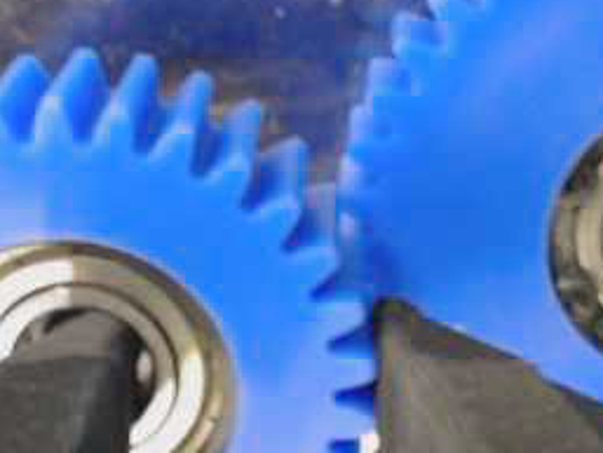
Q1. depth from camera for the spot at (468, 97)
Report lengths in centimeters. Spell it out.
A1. Seventeen centimetres.

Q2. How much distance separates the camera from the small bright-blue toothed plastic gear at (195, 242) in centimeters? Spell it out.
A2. Eighteen centimetres.

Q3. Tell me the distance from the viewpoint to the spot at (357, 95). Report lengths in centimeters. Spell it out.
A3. Twenty-one centimetres.

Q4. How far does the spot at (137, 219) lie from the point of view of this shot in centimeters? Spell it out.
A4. Eighteen centimetres.

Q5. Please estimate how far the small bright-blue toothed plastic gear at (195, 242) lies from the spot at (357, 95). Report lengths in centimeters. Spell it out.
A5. Four centimetres.

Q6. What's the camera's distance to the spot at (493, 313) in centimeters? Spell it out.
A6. Eighteen centimetres.

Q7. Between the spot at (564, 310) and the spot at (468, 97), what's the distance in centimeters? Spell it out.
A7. Three centimetres.

